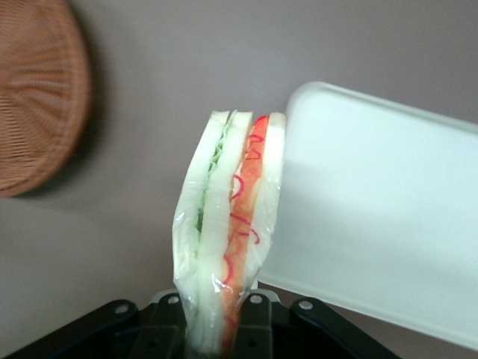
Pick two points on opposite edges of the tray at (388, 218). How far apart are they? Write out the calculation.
Actual size ≈ 26.8 cm
Opposite edges: (359, 312), (415, 108)
Size in pixels = √((415 − 359)² + (312 − 108)²) = 212 px
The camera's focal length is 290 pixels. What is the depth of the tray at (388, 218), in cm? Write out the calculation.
Depth = focal length × actual size ÷ size in pixels = 290 × 26.8 ÷ 212 = 36.7 cm
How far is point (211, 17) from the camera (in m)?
0.347
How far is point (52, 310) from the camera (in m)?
0.442
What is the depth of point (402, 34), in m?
0.328
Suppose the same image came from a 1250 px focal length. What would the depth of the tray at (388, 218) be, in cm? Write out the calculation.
Depth = focal length × actual size ÷ size in pixels = 1250 × 26.8 ÷ 212 = 158.0 cm
